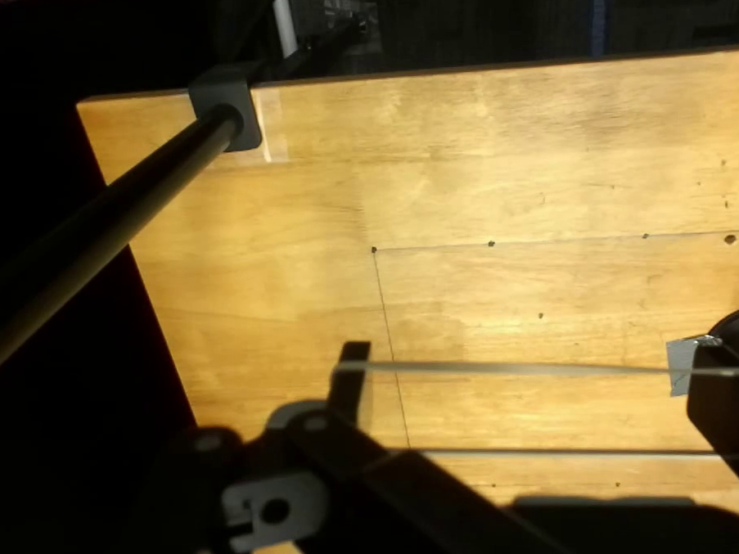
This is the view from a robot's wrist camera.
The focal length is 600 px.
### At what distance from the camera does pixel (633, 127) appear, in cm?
44.3 cm.

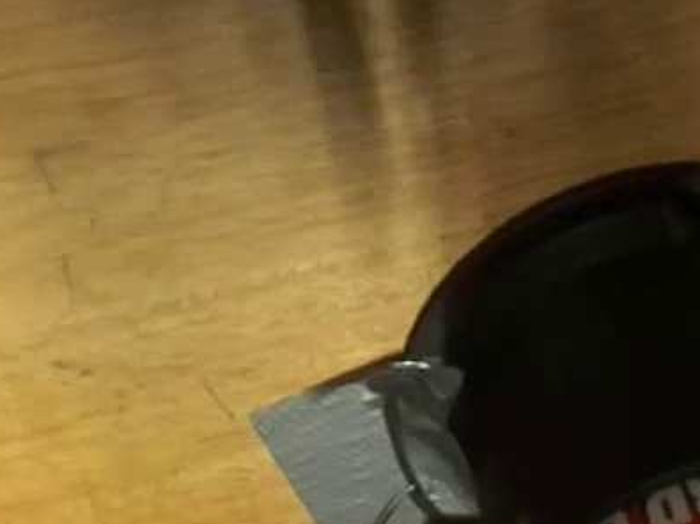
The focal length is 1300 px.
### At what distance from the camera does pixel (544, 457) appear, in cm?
23.0 cm.

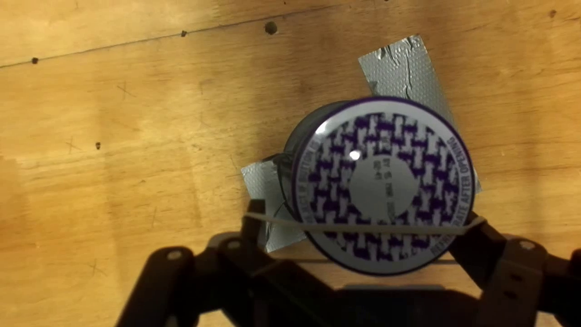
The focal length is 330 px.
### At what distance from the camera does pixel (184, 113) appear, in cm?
26.8 cm.

